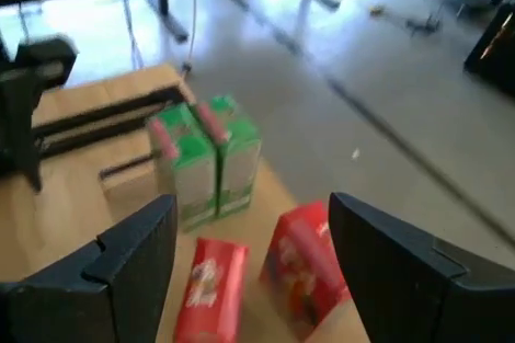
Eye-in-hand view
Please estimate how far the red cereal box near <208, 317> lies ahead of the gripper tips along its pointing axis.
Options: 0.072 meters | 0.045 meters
0.072 meters
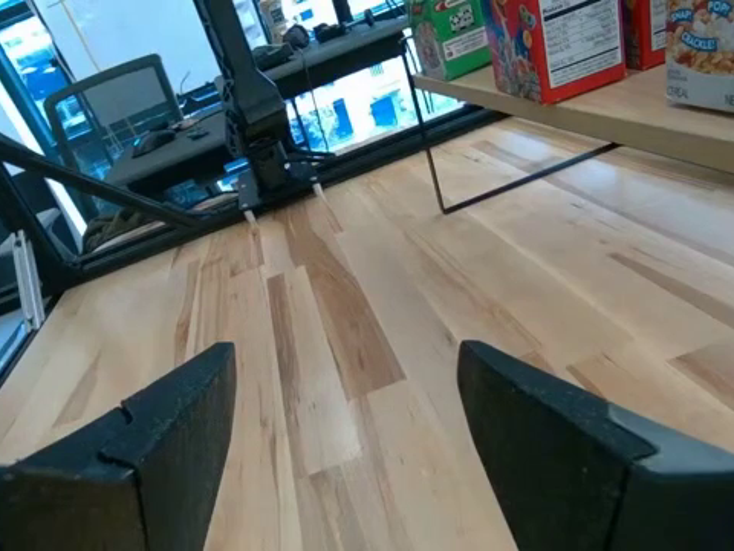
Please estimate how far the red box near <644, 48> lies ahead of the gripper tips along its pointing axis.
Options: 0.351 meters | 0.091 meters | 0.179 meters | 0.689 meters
0.179 meters
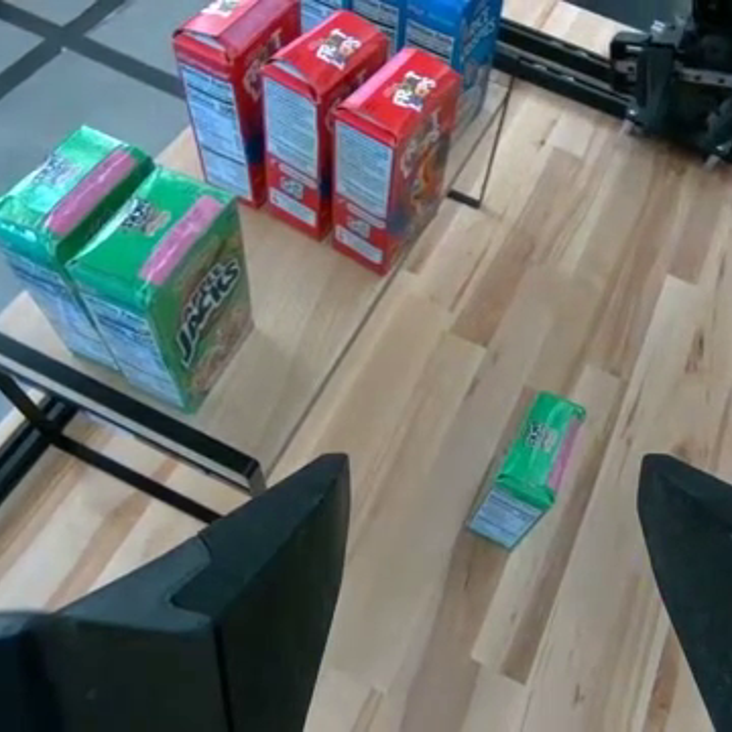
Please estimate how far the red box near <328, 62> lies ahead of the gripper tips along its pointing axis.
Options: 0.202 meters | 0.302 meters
0.302 meters
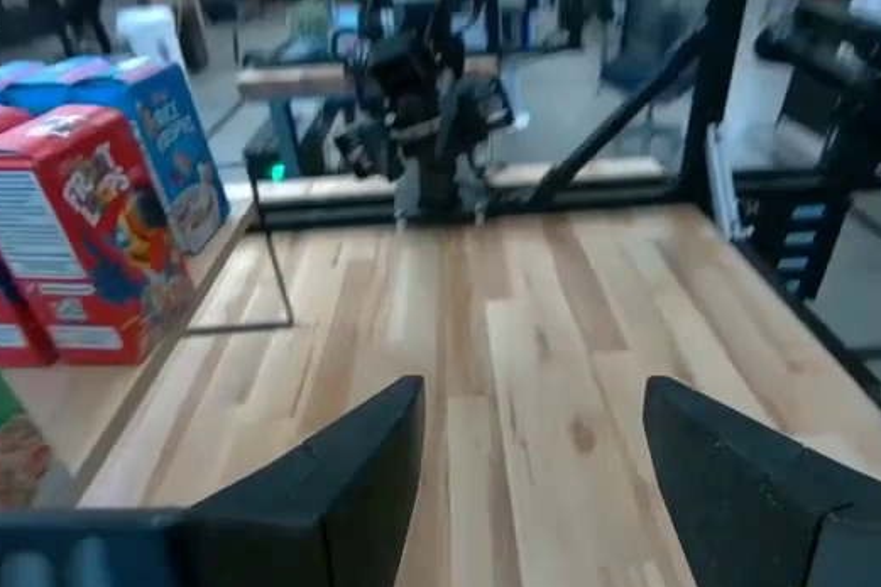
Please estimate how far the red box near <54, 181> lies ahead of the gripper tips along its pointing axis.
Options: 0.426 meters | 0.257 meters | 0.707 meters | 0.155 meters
0.155 meters
